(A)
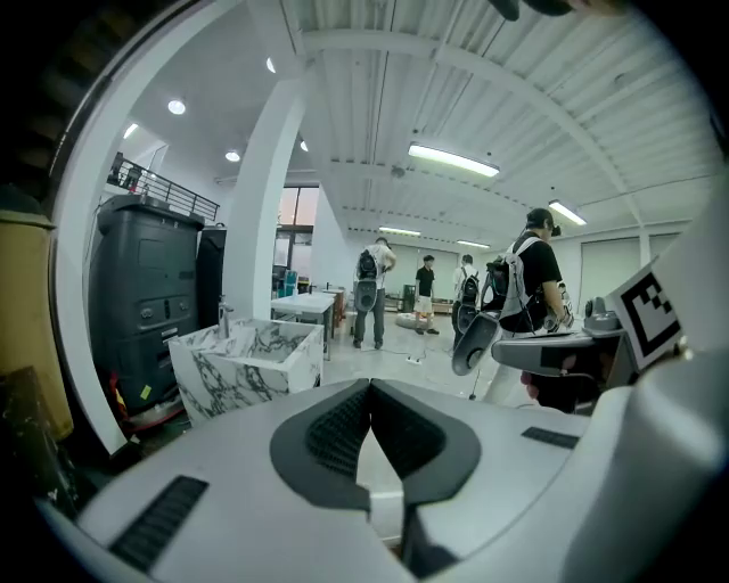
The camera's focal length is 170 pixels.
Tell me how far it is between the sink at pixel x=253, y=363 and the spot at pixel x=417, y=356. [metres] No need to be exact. 2.4 metres.
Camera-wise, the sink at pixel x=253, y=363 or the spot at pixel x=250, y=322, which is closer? The sink at pixel x=253, y=363.
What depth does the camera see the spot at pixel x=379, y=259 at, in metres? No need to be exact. 2.5 metres.
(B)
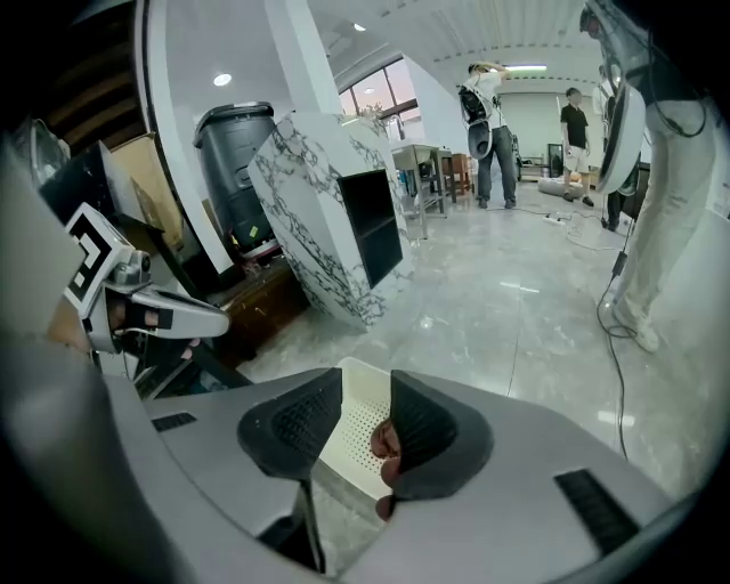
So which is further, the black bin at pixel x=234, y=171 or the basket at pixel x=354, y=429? The black bin.
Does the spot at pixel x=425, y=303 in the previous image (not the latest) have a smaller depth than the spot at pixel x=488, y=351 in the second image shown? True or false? False.
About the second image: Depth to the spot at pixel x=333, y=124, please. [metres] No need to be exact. 0.4 metres.
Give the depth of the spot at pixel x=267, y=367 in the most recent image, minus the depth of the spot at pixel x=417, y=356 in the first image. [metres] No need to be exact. -1.7 metres.
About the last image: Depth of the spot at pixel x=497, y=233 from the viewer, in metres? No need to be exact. 1.2 metres.
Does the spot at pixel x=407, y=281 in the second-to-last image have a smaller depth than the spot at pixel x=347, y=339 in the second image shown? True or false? False.
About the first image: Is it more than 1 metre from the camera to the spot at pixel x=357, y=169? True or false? True.
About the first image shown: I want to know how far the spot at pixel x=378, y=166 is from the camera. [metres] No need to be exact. 2.4 metres.
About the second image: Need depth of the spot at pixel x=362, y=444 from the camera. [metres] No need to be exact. 0.4 metres.
